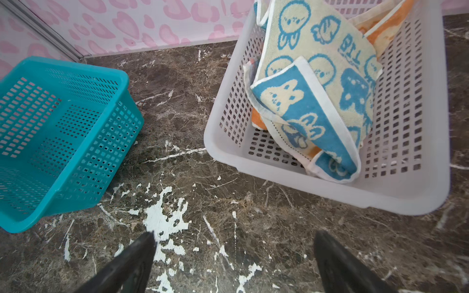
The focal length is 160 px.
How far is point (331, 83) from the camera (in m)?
0.237
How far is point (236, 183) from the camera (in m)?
0.309
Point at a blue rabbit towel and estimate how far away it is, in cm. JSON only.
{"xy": [316, 40], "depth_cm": 24.3}
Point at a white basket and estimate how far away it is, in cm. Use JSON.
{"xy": [401, 183], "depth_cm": 18.5}
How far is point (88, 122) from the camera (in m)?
0.407
